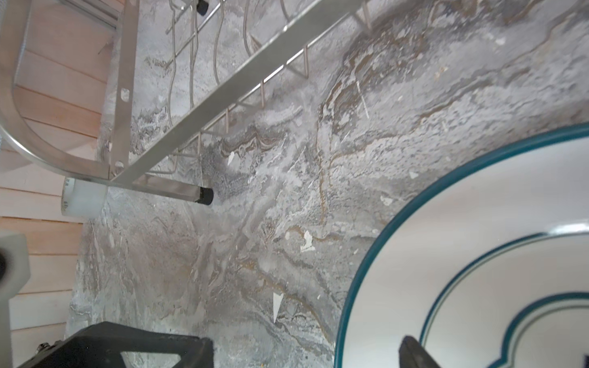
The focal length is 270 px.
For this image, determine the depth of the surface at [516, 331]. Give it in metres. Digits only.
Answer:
0.105
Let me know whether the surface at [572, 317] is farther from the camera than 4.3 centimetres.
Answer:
Yes
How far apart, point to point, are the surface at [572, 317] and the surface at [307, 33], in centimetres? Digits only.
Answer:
14.1
